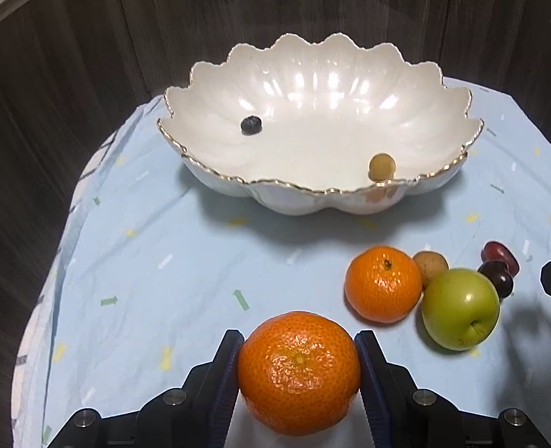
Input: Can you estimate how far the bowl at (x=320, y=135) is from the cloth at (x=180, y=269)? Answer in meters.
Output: Around 0.186 meters, point to point.
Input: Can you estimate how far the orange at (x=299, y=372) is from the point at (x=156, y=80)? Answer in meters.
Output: Around 0.623 meters, point to point.
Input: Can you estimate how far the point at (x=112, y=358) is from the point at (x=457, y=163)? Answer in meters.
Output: Around 0.257 meters, point to point.
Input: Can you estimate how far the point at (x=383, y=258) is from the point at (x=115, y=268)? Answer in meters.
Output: Around 0.194 meters, point to point.
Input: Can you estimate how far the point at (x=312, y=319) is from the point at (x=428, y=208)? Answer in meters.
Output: Around 0.181 meters, point to point.
